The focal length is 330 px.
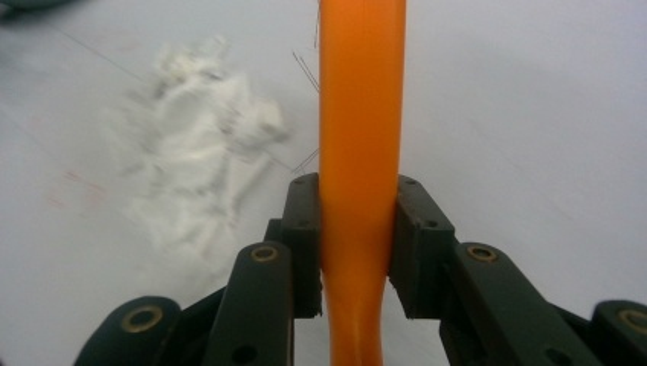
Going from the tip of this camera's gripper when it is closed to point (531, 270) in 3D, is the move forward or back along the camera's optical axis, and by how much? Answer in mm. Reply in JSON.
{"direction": "forward", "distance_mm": 55}

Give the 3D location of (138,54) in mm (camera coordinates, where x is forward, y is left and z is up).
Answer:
(288, 161, 112)

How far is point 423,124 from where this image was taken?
0.690 feet

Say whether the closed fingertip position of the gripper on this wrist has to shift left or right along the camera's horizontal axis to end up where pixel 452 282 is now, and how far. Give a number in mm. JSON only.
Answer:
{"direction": "right", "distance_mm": 20}

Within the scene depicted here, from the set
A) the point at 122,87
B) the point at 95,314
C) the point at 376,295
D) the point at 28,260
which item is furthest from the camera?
the point at 122,87

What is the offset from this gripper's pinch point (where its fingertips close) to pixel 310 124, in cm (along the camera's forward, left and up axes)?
(11.3, 1.7, 4.6)

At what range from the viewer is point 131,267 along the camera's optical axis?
0.209m

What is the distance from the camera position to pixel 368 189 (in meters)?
0.087

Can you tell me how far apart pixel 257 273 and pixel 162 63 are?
0.889 ft

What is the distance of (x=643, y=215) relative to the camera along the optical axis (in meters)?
0.168

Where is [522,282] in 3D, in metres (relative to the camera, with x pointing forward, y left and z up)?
(0.062, -0.038, -0.019)

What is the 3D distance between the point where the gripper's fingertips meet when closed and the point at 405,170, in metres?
0.099

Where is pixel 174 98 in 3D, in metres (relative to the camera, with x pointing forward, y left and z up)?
(0.259, 0.116, 0.066)

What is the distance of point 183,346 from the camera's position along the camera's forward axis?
6.1 cm

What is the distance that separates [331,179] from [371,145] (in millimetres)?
14

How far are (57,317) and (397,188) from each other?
233mm

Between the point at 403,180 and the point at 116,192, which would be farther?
the point at 116,192

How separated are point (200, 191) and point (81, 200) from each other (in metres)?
0.093

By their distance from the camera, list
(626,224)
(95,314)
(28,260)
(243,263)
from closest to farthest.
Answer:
(243,263) < (626,224) < (95,314) < (28,260)

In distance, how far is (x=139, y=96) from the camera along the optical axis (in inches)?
10.51

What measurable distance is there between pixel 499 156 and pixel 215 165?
180 mm

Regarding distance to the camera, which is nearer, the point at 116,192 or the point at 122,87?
the point at 116,192

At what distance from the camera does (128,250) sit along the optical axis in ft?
0.702

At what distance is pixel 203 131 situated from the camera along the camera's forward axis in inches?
9.23

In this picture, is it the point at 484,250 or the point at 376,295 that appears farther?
the point at 376,295

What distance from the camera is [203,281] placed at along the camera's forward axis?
0.189 meters

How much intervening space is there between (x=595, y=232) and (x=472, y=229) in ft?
0.196
